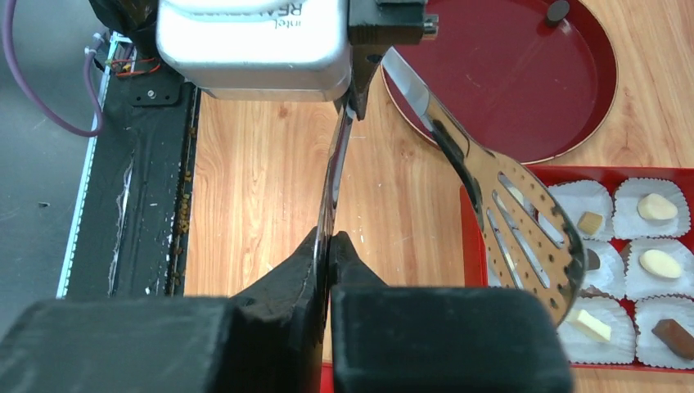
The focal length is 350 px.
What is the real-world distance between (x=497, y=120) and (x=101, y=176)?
51.6 centimetres

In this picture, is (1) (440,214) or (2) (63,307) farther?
(1) (440,214)

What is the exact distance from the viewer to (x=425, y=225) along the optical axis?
1.378 ft

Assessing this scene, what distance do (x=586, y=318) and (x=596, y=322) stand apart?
10 mm

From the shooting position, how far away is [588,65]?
1.540 ft

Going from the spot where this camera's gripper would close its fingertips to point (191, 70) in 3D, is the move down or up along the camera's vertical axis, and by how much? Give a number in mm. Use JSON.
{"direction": "up", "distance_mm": 45}

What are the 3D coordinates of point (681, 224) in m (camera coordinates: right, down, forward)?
(0.377, 0.034, 0.388)

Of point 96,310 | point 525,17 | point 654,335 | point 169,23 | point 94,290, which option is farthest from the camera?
point 525,17

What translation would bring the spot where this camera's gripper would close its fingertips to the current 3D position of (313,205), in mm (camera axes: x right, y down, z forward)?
(-31, -5, 283)

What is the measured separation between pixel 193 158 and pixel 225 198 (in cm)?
7.6

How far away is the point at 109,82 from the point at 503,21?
56.5 cm

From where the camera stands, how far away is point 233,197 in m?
0.439

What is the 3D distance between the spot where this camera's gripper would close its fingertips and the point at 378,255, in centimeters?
27.2

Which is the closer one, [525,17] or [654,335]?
[654,335]

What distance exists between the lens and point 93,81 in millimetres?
492

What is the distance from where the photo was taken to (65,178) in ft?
1.481

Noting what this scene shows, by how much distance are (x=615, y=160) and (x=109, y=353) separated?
544 mm

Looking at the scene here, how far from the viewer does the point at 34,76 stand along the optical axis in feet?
1.637

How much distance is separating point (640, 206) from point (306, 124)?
40.8cm

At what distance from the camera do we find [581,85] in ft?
1.515

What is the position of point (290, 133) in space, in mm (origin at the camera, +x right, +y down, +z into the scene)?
(-70, -81, 461)

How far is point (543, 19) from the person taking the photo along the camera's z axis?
0.495 metres

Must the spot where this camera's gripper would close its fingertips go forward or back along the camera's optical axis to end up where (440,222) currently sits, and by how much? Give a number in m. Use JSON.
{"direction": "forward", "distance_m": 0.271}

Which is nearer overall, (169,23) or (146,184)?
(169,23)

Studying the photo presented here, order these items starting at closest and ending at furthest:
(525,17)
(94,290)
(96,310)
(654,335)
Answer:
1. (96,310)
2. (654,335)
3. (94,290)
4. (525,17)

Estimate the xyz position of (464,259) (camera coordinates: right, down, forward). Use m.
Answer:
(0.138, 0.074, 0.401)

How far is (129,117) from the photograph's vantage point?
472 mm
